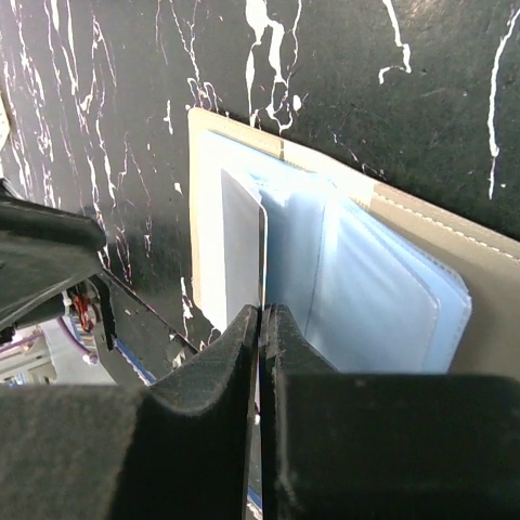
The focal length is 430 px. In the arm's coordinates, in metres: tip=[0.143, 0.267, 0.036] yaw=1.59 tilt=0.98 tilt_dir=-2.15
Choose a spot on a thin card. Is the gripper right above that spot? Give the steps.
Thin card: at (242, 238)
Where the gripper would land: (309, 293)
Offset right in the image: about -0.022 m
Offset up in the image: about 0.019 m
Image right, in the arm's axes = (cos(yaw), sin(yaw)) = (cos(1.59), sin(1.59)) = (-0.019, 1.000)
Image up, in the arm's axes = (-sin(yaw), cos(yaw)) = (-1.000, -0.019)
Move = offset right * image right + offset up * image up = -0.022 * (-0.019, 1.000) + 0.019 * (-1.000, -0.019) = (-0.019, -0.022) m
Goal = tip + move = (0.143, 0.267) + (-0.019, -0.022) = (0.124, 0.245) m
Length of the move = sqrt((-0.019)^2 + (-0.022)^2) = 0.029 m
Lined up (within 0.02 m)? 0.029 >= 0.02, so no
